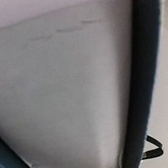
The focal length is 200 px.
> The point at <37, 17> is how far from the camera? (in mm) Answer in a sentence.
Judging by eye, the point at <37, 17> is 33 mm from the camera.
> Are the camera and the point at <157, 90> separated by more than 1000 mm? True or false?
False
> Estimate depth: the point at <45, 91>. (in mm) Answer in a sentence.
The image puts the point at <45, 91> at a depth of 42 mm.
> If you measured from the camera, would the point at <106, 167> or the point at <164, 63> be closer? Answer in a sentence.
Of the point at <106, 167> and the point at <164, 63>, nearest the camera position is the point at <106, 167>.
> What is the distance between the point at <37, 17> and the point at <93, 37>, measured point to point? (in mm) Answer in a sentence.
The 3D distance between the point at <37, 17> and the point at <93, 37> comes to 11 mm.
